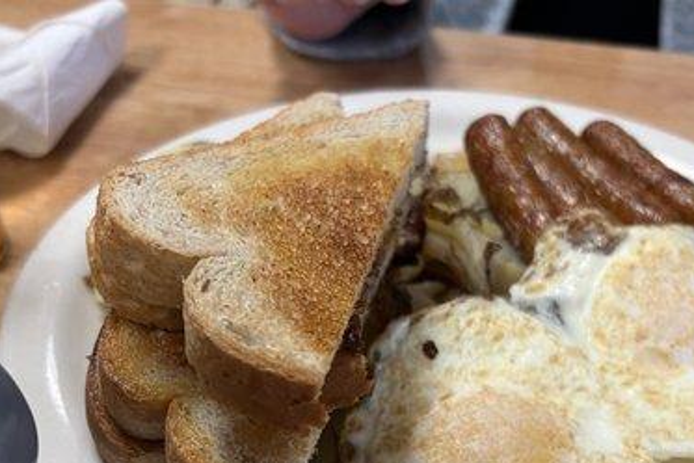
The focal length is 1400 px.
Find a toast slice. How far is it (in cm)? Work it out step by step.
Position in the image: (294, 257)
Opposite edges: (235, 402), (354, 116)
Size in the image = sqrt((354 - 235)**2 + (402 - 116)**2) = 310 px
Physical size ~ 9.2 cm
Depth = focal length * physical size / size in the image = 1400 * 9.2 / 310 = 41.5 cm
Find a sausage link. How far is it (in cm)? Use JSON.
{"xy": [685, 192], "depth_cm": 47.6}
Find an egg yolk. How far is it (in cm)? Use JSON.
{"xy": [668, 307], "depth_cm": 44.7}
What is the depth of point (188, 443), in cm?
38.1
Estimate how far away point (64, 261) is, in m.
0.46
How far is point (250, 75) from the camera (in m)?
0.62
